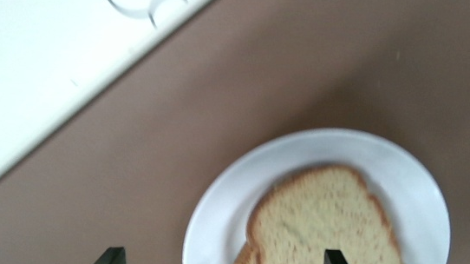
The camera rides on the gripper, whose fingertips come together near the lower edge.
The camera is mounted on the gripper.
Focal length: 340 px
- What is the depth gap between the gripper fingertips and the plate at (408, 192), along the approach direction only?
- Along where the gripper points, the separation between its tips and the plate at (408, 192) is 10.7cm.
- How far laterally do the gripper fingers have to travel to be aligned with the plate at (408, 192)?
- Lining my fingers up with the plate at (408, 192) takes a sideways move of 14.1cm right.
